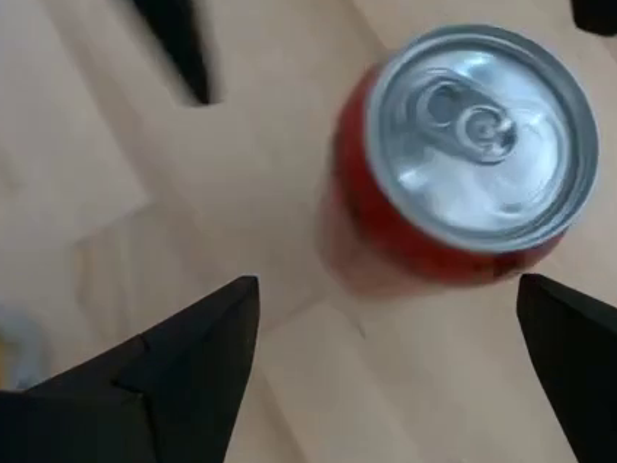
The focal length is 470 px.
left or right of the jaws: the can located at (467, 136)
right
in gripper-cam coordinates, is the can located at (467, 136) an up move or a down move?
up
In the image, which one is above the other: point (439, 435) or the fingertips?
the fingertips
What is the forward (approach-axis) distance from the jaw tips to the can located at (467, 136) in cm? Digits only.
0.9
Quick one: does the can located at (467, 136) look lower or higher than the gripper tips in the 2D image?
higher
